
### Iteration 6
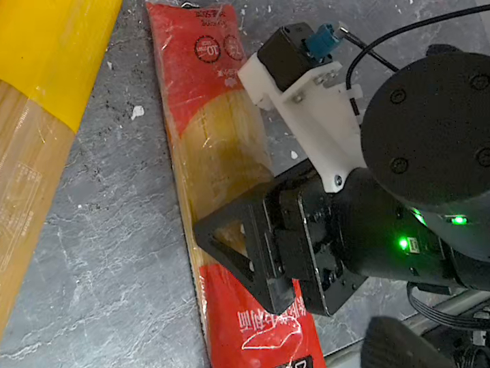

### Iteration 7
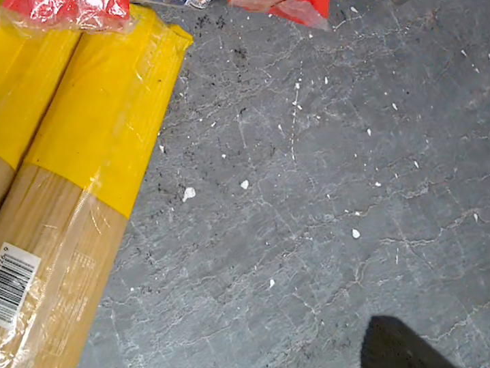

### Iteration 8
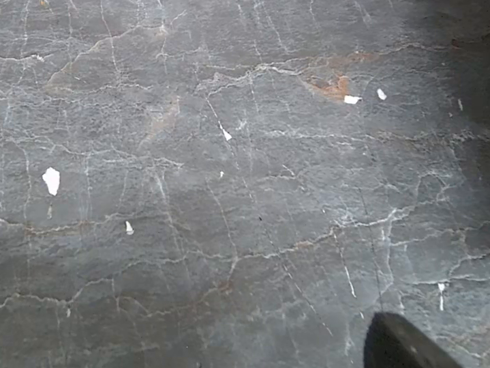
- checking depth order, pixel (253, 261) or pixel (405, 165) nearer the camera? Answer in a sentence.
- Comparing pixel (253, 261) with pixel (405, 165), the nearer to the camera is pixel (253, 261).
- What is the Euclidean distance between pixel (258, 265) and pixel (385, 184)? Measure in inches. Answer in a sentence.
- Measured in 3D, the distance from pixel (258, 265) to pixel (385, 184) is 2.4 inches.
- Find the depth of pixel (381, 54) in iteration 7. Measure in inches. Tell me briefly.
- Pixel (381, 54) in iteration 7 sits 20.2 inches from the camera.
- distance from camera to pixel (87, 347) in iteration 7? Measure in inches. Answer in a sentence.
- By my estimate, pixel (87, 347) in iteration 7 is 11.8 inches from the camera.
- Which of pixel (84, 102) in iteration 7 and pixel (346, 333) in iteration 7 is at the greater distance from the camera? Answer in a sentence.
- Given pixel (84, 102) in iteration 7 and pixel (346, 333) in iteration 7, the farther one from the lens is pixel (346, 333) in iteration 7.
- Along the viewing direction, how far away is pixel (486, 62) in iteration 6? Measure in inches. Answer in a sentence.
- The z-distance from the camera to pixel (486, 62) in iteration 6 is 7.1 inches.
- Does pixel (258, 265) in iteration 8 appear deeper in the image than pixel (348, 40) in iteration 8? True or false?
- False.
